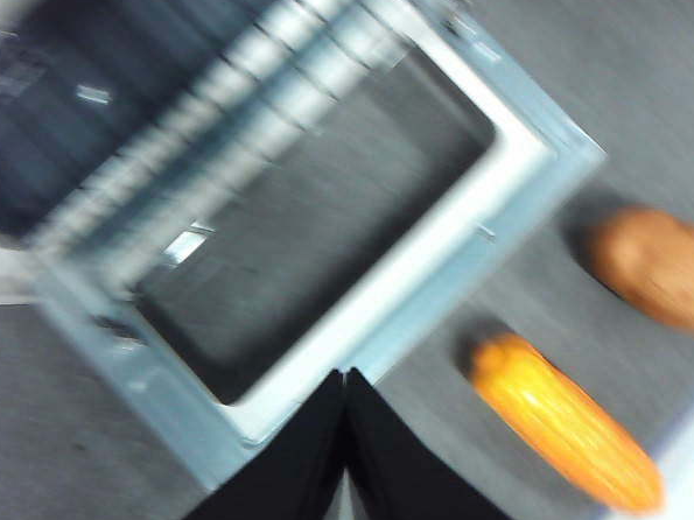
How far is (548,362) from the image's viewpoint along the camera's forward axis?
34.0 centimetres

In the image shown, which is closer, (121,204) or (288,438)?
(288,438)

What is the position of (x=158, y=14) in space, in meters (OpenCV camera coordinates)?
(-0.107, -0.139, 0.299)

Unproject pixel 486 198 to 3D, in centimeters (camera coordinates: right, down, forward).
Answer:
(8.5, -3.7, 32.0)

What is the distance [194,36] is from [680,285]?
0.309 metres

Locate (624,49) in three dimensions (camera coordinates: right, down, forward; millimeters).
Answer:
(186, -142, 357)

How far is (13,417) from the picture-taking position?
31.9 cm

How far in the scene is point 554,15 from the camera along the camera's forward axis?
1.163 ft

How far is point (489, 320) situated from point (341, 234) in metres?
0.110

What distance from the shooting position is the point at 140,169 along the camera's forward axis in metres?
0.297

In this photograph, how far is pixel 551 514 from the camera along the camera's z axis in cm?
33.3

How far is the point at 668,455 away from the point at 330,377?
32.3 cm

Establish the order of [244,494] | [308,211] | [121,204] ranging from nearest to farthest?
[244,494] → [121,204] → [308,211]

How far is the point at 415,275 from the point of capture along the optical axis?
305 millimetres

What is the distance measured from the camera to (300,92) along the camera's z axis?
332 mm

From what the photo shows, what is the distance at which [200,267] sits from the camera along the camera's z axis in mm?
331

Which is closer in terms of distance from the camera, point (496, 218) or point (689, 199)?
point (496, 218)

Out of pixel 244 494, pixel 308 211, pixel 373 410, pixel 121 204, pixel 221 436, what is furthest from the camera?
pixel 308 211

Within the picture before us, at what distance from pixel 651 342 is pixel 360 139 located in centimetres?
23.0

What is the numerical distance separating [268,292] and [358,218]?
2.91 inches

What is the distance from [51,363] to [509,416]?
27.4 cm

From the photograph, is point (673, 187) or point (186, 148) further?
point (673, 187)

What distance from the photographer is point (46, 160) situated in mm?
289
